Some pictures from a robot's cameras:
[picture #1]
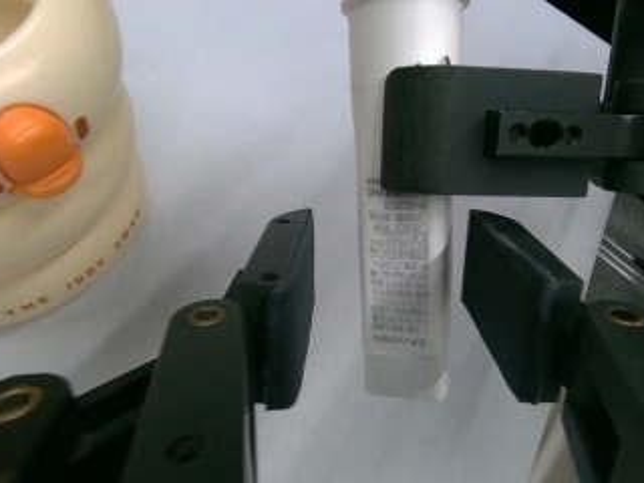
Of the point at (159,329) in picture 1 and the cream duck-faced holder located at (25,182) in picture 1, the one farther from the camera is the point at (159,329) in picture 1.
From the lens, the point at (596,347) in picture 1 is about 0.06 meters away.
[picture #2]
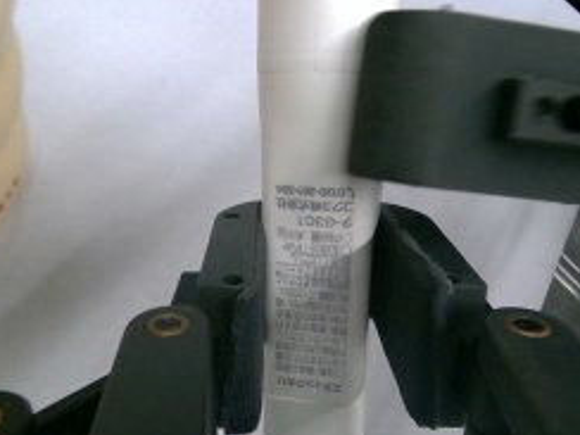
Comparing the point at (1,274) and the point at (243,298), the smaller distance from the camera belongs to the point at (243,298).
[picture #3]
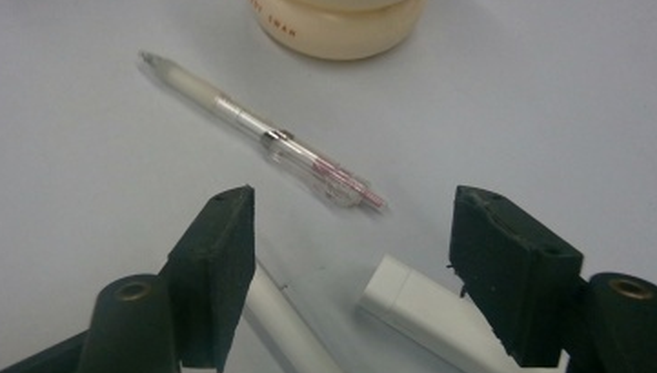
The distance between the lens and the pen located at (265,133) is 0.19 meters.
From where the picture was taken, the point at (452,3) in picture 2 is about 0.34 meters away.
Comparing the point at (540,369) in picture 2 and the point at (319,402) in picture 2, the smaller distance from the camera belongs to the point at (540,369) in picture 2.
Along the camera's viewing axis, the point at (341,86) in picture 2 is 0.09 meters out.
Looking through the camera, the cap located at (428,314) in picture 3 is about 0.14 meters away.
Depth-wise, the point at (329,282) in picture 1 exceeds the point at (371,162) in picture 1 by 0.12 meters.
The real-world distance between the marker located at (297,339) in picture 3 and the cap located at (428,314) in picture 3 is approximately 0.05 meters.
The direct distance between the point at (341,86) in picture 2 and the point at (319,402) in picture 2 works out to 0.06 meters.
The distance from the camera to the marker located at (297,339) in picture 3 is 0.15 meters.
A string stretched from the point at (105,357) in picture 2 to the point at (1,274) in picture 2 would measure 0.04 meters.
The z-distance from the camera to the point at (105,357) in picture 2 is 0.16 meters.
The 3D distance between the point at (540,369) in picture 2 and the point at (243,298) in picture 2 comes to 0.04 meters.
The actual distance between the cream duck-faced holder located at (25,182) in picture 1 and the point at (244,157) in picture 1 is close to 0.12 meters.
